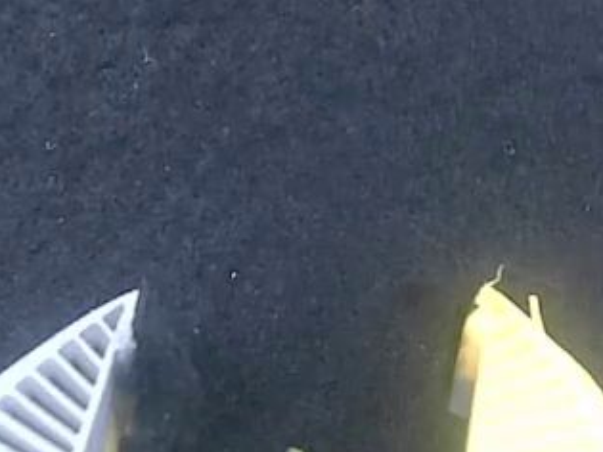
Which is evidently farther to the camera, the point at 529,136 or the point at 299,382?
the point at 529,136

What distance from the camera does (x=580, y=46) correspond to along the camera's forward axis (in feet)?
0.731

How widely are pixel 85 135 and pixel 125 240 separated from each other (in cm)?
2.2

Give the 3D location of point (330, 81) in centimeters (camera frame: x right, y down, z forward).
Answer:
(0.6, -3.2, 19.2)

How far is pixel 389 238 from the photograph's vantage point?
18.9cm

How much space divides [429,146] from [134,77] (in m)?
0.068

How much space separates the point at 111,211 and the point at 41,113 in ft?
0.076

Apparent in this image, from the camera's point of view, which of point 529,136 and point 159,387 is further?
point 529,136

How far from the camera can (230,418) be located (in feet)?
0.544

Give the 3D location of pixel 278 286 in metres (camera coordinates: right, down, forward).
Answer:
(-0.005, 0.012, 0.176)

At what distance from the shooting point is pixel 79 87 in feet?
0.553

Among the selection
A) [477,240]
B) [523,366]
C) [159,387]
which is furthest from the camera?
[477,240]

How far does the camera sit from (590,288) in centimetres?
20.7

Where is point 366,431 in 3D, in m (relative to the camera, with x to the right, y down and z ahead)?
(0.013, 0.041, 0.176)

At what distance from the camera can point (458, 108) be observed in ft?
0.669

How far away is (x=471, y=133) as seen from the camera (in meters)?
0.204

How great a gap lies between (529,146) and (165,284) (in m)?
0.096

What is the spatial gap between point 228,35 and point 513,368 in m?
0.099

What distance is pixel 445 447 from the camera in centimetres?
18.2

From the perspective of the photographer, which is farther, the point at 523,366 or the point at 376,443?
the point at 376,443

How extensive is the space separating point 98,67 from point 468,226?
0.088m

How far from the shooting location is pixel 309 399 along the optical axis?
0.567 ft

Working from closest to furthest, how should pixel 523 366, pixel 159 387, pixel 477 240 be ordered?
pixel 523 366
pixel 159 387
pixel 477 240
